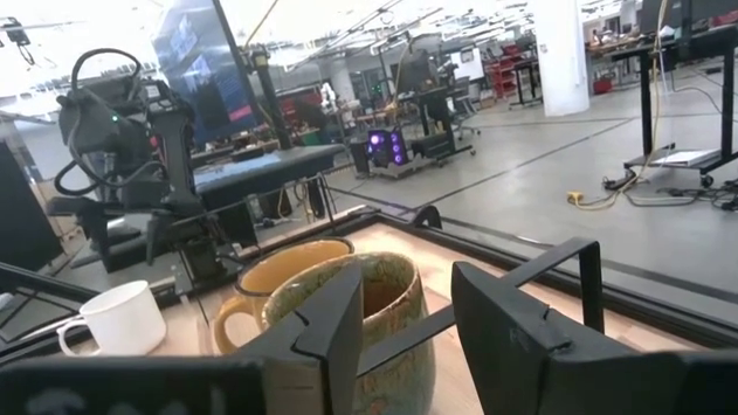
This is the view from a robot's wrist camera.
- When you look at this photo, can you tell me which of the two, the point at column 616, row 222 or the point at column 468, row 40, is positioned farther away from the camera that took it?
- Probably the point at column 468, row 40.
- what is the distance from camera to the point at column 260, row 90 minus the distance to the point at column 222, row 348
[m]
- The point at column 260, row 90 is farther by 1.24 metres.
- Which is the more faraway one, the point at column 671, row 185 or the point at column 207, row 78?
- Probably the point at column 671, row 185.
- If I'm looking through this camera, how far away is the point at column 556, row 19? [m]
- Roughly 5.09 metres.
- Next, the distance between the point at column 556, row 19 and the point at column 207, row 78. [m]
- About 5.45 metres.
